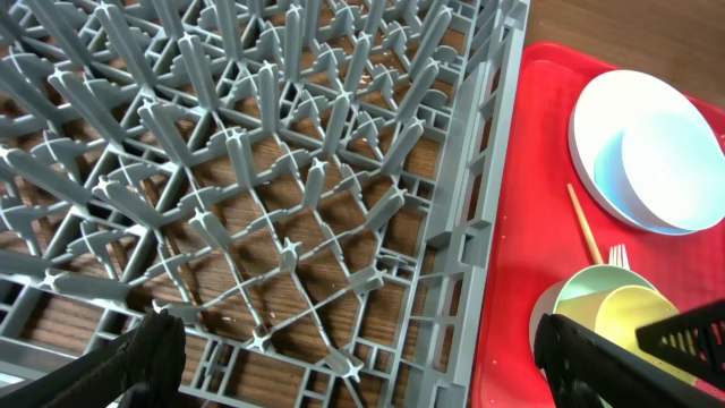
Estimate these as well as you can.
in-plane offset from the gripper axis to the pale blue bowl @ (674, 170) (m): right by 0.31; down by 0.06
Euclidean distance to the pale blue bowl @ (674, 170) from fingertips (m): 0.42
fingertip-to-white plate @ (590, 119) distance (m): 0.39
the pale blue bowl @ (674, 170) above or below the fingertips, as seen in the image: above
